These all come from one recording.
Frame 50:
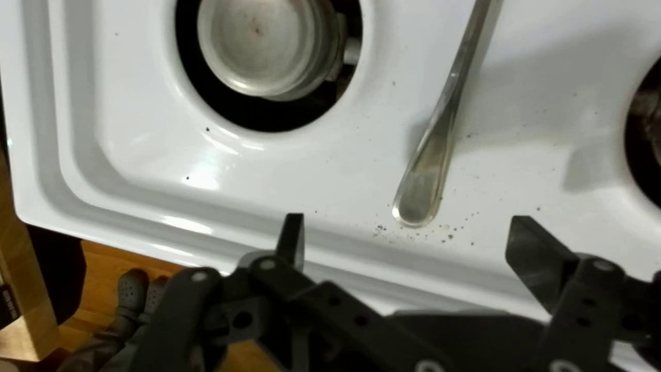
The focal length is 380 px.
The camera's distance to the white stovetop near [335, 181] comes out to 21.6cm.
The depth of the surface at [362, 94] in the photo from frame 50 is 19.8cm.
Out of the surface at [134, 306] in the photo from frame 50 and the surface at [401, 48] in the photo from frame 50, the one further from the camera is the surface at [134, 306] in the photo from frame 50.
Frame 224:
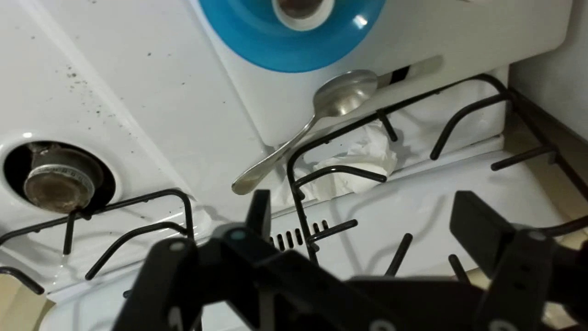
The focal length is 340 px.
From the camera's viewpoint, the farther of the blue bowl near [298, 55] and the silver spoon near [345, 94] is the silver spoon.
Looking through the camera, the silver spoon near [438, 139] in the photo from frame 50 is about 19.7cm away.
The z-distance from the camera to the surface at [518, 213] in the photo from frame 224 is 34.7cm.
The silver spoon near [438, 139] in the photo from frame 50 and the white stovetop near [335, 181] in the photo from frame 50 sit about 6.0cm from each other.
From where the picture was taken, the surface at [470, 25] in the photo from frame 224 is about 28.1cm away.
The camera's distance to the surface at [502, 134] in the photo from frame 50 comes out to 19.1cm.
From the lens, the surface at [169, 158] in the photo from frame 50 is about 23.4cm away.
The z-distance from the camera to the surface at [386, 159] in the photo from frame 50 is 20.6cm.
